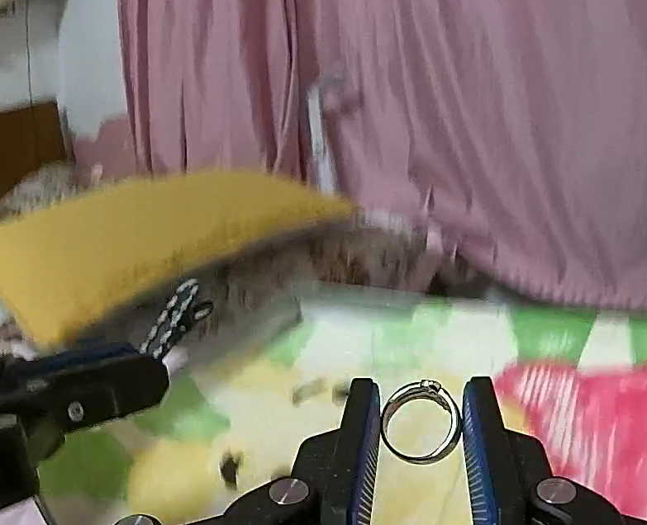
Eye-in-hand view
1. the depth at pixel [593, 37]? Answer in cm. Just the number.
91.8
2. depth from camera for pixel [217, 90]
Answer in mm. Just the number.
1606
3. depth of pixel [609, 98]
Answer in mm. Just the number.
953
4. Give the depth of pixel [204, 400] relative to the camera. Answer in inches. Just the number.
11.5
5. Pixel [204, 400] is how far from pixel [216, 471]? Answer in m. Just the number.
0.057
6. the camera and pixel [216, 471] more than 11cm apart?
yep
